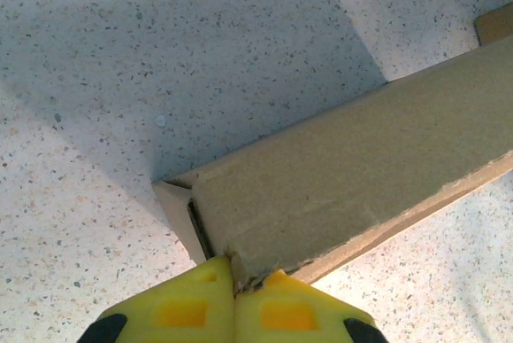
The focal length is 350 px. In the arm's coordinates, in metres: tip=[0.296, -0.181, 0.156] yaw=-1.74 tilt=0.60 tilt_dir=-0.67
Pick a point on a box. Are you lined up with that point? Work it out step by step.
Box: pixel (354, 172)
Going straight down, the gripper lands at: (171, 216)
Gap right in the image ≈ 0.040 m
Gap up in the image ≈ 0.029 m
Image right, in the arm's axes = (cos(yaw), sin(yaw)) = (cos(-1.74), sin(-1.74)) = (-0.168, -0.986)
Image up, in the arm's axes = (-sin(yaw), cos(yaw)) = (0.986, -0.168)
Move = gap right * image right + gap up * image up = 0.040 * (-0.168, -0.986) + 0.029 * (0.986, -0.168) = (0.022, -0.044) m
Target = tip + move = (0.296, -0.181) + (0.022, -0.044) = (0.318, -0.225) m
Distance to move = sqrt(0.022^2 + (-0.044)^2) = 0.049 m
Lined up (within 0.02 m)? 0.049 >= 0.02, so no
